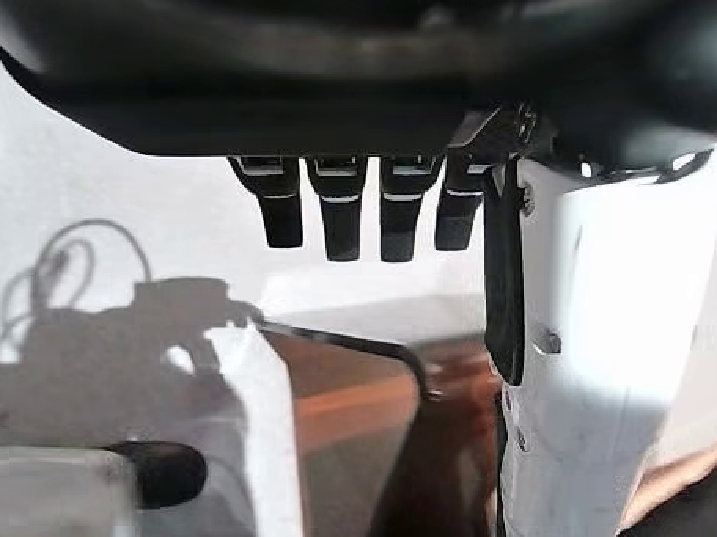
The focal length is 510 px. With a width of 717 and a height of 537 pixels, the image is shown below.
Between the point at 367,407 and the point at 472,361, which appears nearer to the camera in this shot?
the point at 472,361

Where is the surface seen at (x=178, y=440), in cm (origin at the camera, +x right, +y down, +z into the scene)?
(-20.1, 19.3, 57.0)

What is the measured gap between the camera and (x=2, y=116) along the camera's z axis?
0.56m

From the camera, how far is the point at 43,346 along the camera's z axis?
53.7 cm

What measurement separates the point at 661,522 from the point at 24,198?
63.3cm

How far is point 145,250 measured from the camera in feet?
1.95

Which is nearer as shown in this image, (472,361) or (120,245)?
(472,361)

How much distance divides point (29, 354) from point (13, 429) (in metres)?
0.07

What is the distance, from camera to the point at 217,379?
60.0cm

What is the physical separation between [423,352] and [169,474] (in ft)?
1.20

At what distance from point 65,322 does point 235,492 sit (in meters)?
0.26

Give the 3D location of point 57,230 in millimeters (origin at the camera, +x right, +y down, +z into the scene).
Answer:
(-322, -40, 562)

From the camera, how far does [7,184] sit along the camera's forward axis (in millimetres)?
551

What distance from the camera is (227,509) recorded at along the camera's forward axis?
1.892 ft

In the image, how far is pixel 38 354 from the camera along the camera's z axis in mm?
533

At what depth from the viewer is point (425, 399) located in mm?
293

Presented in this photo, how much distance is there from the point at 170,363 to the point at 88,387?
0.272ft

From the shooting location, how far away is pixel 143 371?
56.9cm

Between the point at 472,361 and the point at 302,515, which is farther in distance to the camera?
the point at 302,515

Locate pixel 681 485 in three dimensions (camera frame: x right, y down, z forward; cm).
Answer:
(20.2, 13.6, 30.8)

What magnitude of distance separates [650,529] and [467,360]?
0.14 metres
